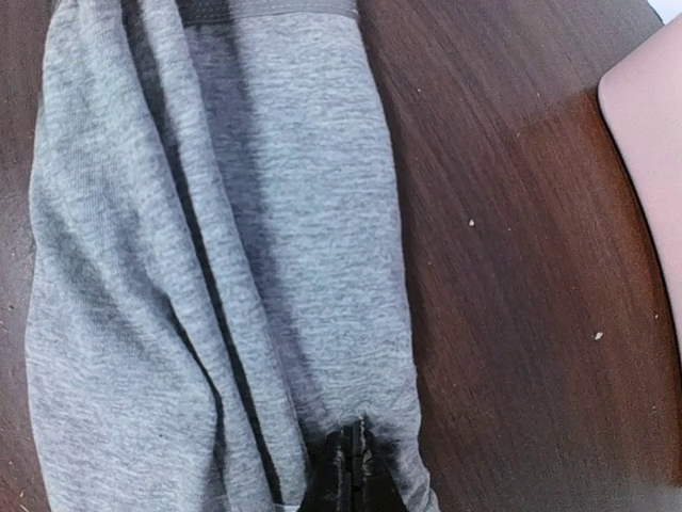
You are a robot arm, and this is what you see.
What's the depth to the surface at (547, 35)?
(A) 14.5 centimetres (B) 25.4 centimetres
(A) 14.5 centimetres
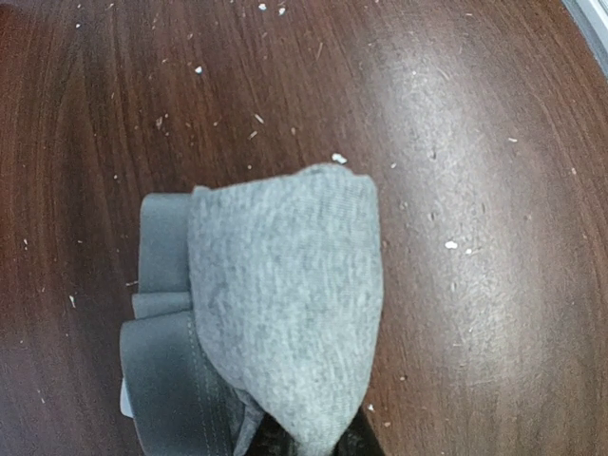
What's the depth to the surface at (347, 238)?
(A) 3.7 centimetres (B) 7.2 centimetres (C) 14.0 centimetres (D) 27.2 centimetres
(B) 7.2 centimetres
